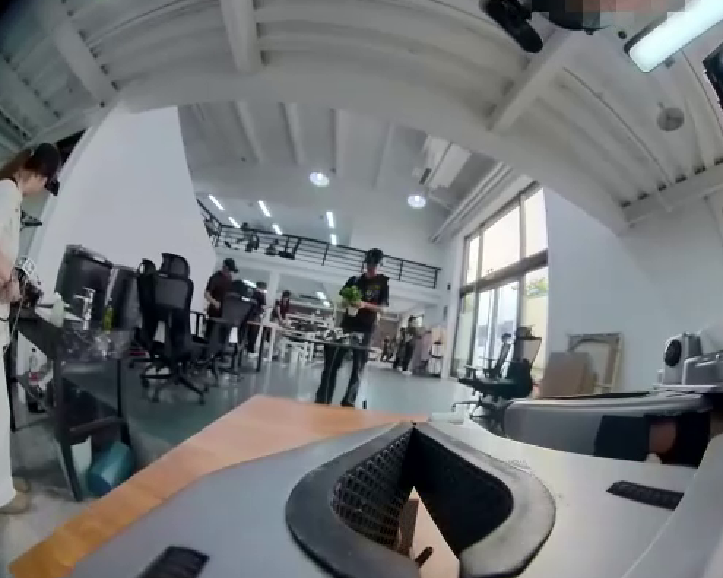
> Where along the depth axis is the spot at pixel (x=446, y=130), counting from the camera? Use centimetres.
Depth: 135.6 centimetres.
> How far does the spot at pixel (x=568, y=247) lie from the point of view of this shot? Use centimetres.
The spot at pixel (x=568, y=247) sits about 217.2 centimetres away.
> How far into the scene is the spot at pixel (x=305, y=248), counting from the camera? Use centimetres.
Close to 672.9 centimetres.
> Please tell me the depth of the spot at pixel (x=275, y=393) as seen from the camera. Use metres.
2.174 metres from the camera.
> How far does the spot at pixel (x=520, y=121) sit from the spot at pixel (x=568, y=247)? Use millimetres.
I get 1980 millimetres.
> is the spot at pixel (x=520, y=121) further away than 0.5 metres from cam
yes
